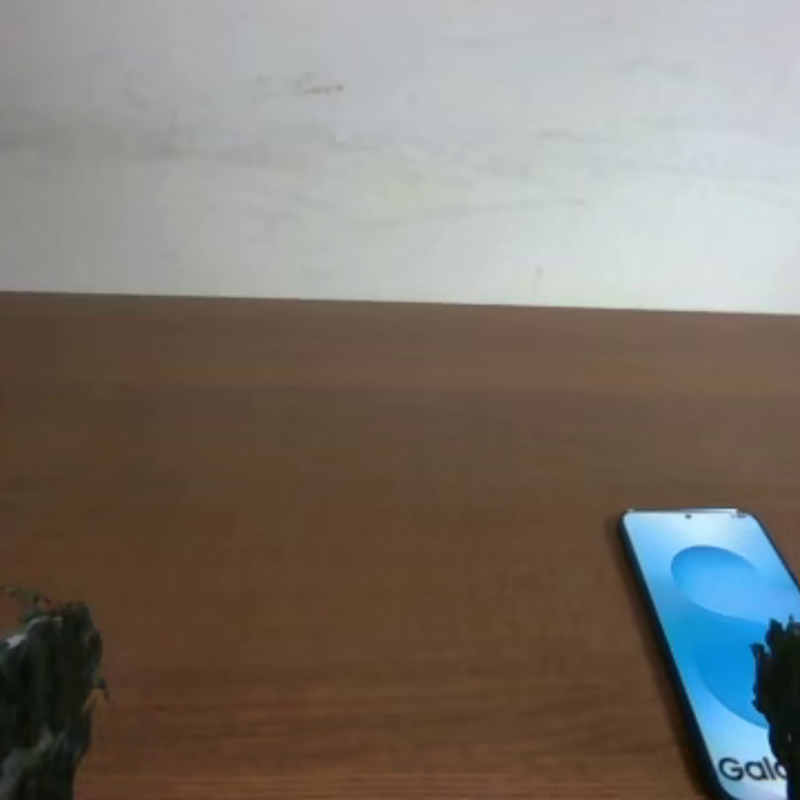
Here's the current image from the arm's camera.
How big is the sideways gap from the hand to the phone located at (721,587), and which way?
13.1 cm right.
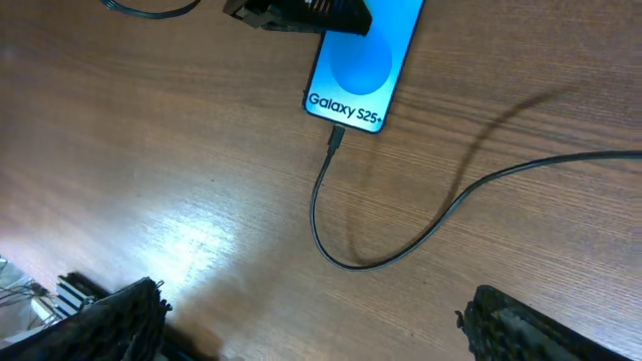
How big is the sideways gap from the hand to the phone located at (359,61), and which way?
3.4 cm right.
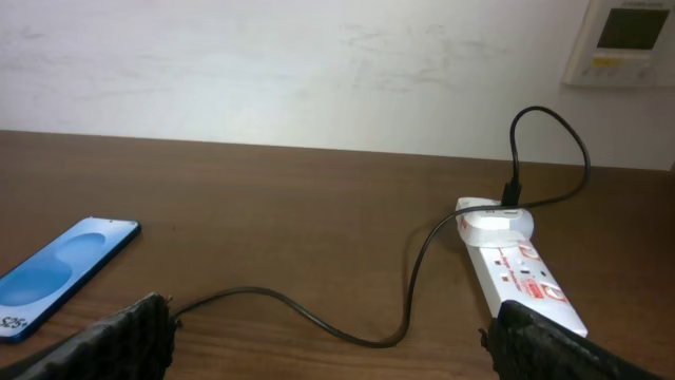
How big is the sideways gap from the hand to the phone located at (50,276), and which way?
26.7 cm left.
